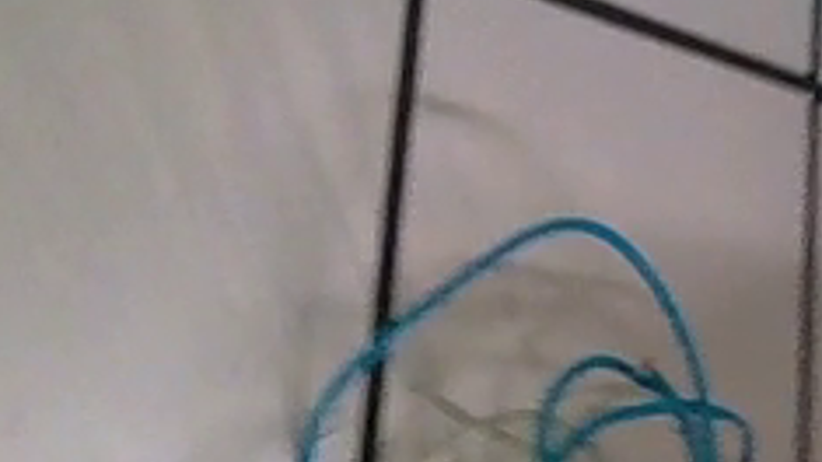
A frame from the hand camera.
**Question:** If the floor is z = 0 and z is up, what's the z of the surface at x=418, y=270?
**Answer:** It's 0.0 cm up.

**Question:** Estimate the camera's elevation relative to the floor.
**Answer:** The camera is at 15.7 cm.

